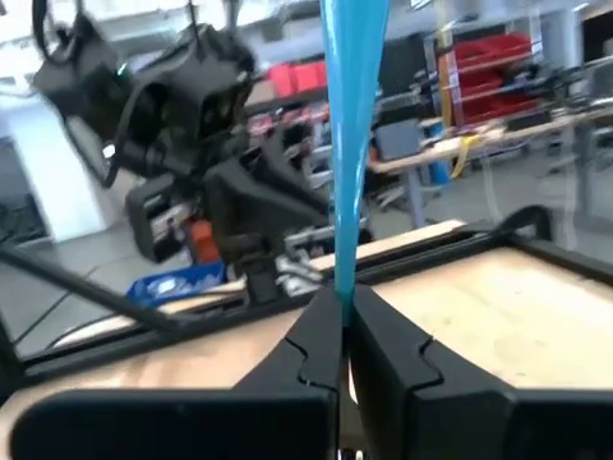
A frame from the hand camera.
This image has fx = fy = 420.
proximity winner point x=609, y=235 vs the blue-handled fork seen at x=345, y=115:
the blue-handled fork seen at x=345, y=115
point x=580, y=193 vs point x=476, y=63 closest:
point x=580, y=193
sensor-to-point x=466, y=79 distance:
3.45 metres
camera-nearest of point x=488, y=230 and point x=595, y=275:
point x=595, y=275
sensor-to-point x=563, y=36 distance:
3.79 metres
